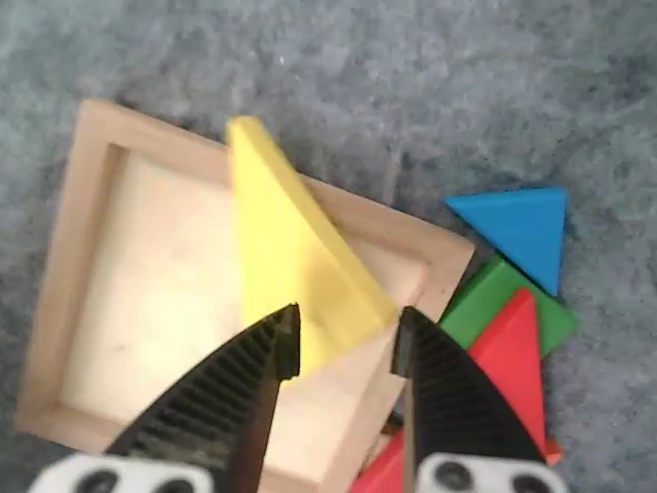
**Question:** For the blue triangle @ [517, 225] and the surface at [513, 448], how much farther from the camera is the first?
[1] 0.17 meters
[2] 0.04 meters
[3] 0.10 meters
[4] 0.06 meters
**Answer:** 4

